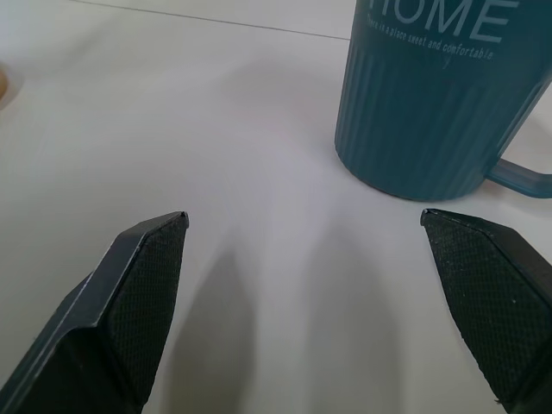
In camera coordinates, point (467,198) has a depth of 14.7 cm.
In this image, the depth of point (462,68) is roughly 9.9 cm.
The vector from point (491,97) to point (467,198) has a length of 5.5 cm.
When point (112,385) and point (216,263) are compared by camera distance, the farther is point (216,263).
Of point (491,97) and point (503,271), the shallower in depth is point (503,271).
